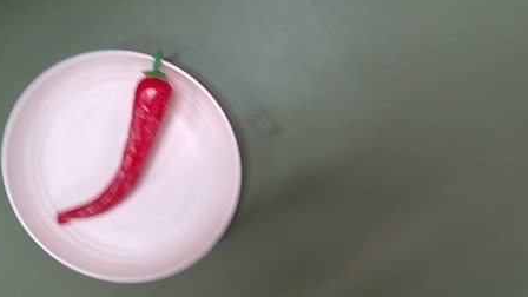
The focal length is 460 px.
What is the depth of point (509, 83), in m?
0.411
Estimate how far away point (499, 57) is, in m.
0.407
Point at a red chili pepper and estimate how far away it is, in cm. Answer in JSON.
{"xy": [152, 90], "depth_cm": 36.8}
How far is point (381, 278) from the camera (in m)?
0.438
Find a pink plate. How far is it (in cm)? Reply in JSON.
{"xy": [66, 131], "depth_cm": 39.6}
